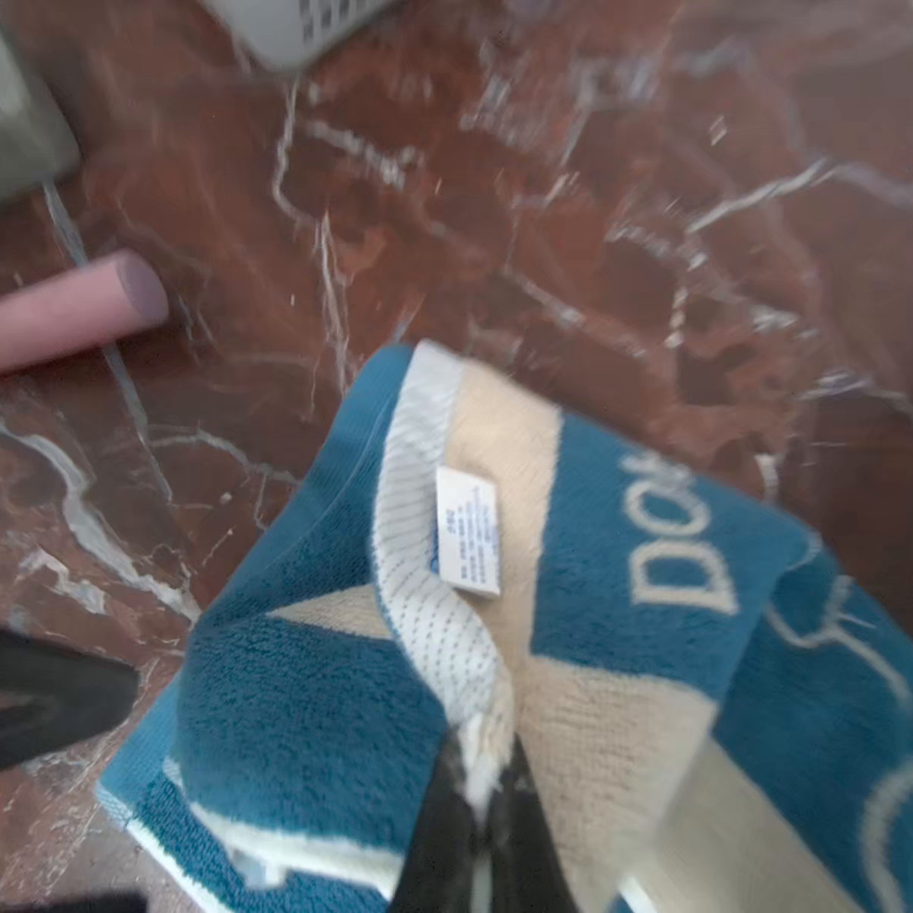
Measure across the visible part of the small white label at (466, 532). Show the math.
Real span ≈ 1.8 cm
Edge pixels: (437, 533), (498, 531)
Apparent span = √((498 - 437)² + (533 - 531)²) = 61 px
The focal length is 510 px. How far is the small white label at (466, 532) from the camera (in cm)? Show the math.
Depth = focal length × real span / apparent span = 510 × 1.8 / 61 = 15.0 cm
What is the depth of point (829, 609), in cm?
18.0
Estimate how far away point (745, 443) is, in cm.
21.7
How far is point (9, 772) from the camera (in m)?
0.178
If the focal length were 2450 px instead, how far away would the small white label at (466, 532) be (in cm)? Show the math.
Depth = focal length × real span / apparent span = 2450 × 1.8 / 61 = 72.3 cm
